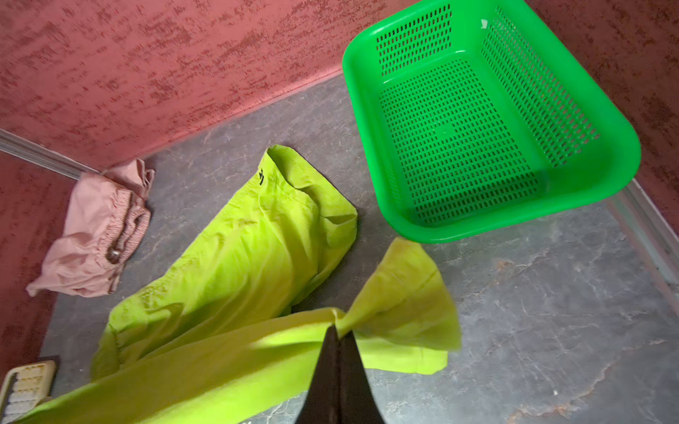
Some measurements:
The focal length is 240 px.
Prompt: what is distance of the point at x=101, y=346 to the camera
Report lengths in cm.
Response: 42.9 cm

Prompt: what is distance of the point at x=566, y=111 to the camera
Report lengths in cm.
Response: 29.7 cm

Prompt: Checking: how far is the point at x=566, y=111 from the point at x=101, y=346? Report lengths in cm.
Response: 80.2 cm

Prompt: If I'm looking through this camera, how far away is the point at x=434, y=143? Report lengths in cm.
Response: 40.8 cm

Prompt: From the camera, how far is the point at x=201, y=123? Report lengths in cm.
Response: 66.1 cm

